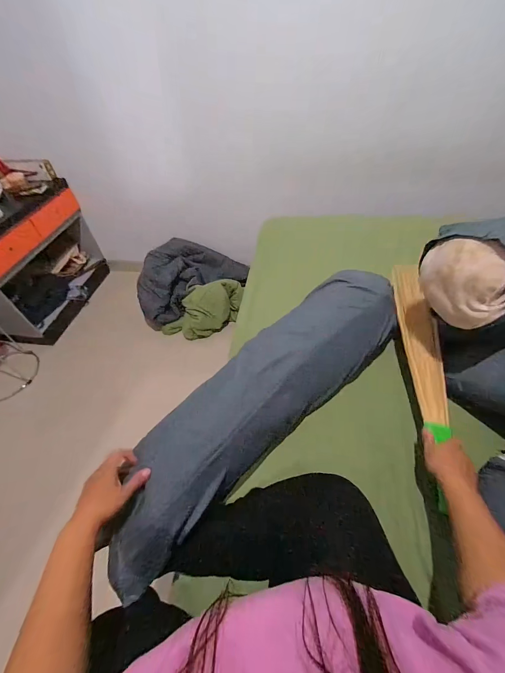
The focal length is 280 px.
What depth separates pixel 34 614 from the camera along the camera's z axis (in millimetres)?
321

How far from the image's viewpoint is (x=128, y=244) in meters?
2.098

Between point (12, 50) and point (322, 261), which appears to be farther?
point (12, 50)

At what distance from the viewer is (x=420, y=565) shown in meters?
0.477

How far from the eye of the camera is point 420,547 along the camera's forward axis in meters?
0.490

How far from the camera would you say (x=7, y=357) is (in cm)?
159.1

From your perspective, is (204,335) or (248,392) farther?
(204,335)

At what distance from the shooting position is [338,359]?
2.151ft

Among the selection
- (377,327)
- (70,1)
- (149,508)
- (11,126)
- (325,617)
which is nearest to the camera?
(325,617)

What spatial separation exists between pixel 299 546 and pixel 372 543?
0.116 m

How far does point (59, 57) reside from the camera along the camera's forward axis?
4.848ft

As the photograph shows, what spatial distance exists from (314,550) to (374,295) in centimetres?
53.9

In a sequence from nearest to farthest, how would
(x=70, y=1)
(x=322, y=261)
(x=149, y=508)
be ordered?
(x=149, y=508) → (x=322, y=261) → (x=70, y=1)

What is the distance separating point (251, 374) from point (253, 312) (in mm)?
414

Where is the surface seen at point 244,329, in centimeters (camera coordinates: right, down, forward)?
(-2.8, -2.4, 96.3)

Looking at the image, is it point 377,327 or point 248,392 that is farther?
point 377,327

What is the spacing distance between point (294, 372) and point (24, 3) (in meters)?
2.130

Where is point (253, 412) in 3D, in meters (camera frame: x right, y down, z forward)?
(0.001, 0.143, 0.538)

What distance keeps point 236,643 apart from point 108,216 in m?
2.263

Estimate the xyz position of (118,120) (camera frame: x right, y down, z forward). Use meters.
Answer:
(-0.809, -1.305, 1.711)

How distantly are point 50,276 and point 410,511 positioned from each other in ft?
7.081

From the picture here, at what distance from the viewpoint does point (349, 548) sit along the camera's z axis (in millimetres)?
450

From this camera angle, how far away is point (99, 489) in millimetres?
433
